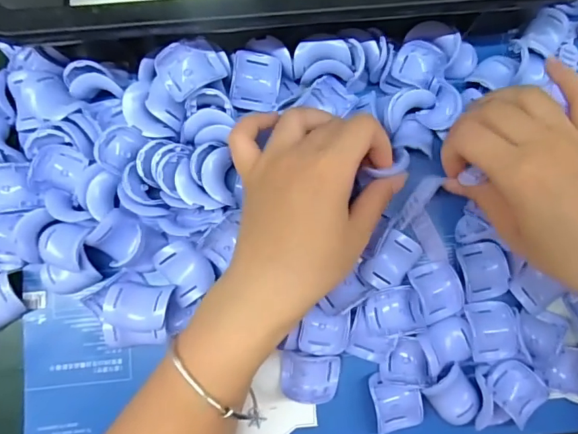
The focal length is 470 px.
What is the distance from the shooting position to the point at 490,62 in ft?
1.030

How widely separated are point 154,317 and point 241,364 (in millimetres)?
74

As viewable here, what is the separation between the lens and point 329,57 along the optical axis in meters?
0.304

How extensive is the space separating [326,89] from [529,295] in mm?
196

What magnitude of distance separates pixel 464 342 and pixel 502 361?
0.103 feet

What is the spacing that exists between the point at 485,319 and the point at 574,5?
236mm

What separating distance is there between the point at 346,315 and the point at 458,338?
0.074 meters

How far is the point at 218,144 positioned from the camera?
0.300 metres

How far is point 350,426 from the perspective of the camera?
31.5 centimetres

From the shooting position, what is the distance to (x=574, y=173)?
0.741 feet

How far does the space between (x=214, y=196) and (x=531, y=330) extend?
0.225 m

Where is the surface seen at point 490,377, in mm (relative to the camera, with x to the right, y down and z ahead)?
(132, 105, 294)

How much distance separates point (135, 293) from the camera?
1.000 ft

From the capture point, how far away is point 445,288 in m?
0.298

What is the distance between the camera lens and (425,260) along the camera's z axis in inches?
12.15

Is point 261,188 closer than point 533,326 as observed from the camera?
Yes

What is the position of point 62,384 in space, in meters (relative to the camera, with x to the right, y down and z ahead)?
(-0.145, 0.109, 0.328)

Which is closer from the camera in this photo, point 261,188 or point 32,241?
point 261,188

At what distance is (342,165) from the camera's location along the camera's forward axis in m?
0.241

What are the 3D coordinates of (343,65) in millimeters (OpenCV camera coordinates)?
(37, -100, 305)
